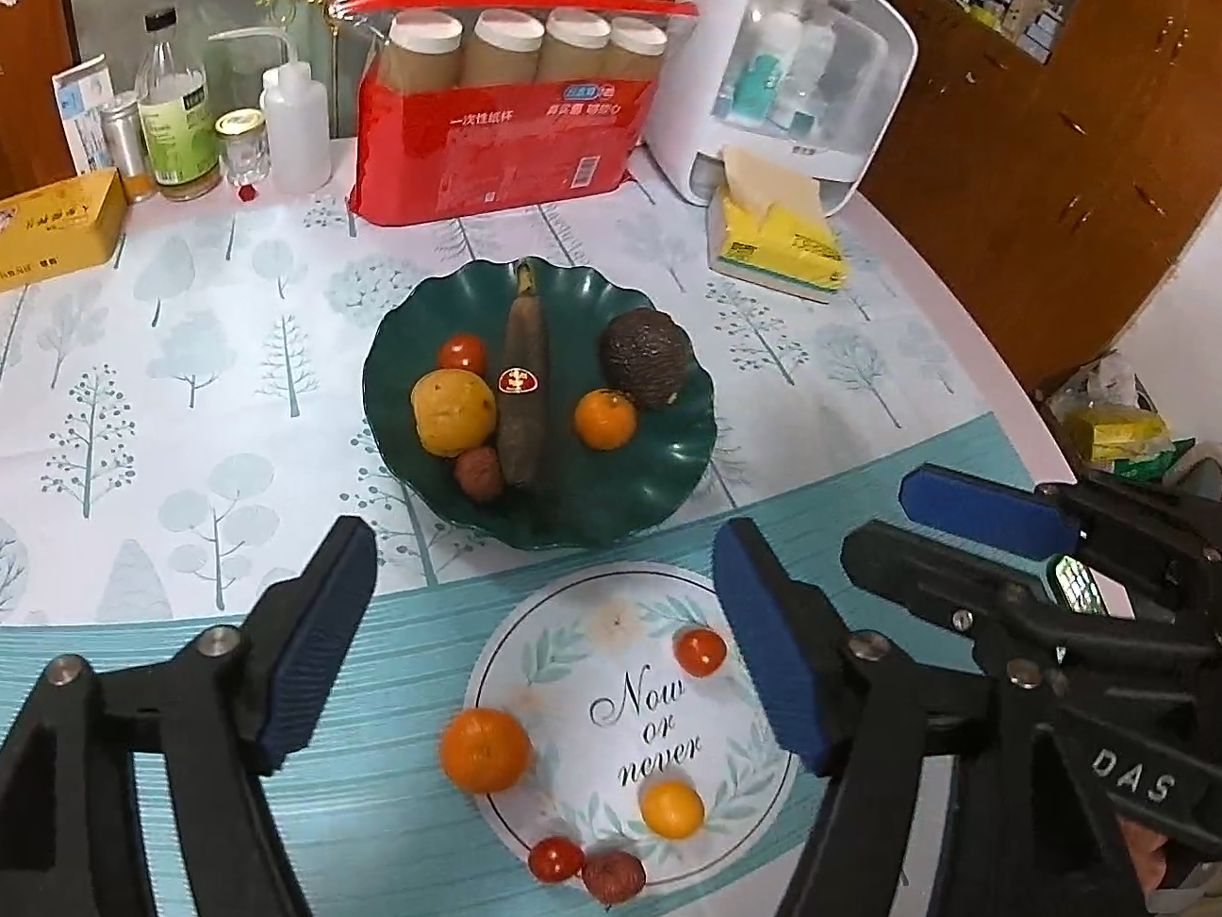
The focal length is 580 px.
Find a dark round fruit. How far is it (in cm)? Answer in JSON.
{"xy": [643, 349], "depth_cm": 38.3}
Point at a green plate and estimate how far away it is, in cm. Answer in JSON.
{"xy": [590, 498], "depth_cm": 36.1}
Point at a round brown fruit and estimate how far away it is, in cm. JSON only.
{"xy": [617, 864], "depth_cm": 20.9}
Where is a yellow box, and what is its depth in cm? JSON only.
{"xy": [51, 230], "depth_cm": 37.9}
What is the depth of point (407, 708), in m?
0.269
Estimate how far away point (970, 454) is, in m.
0.451
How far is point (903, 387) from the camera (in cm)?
48.8
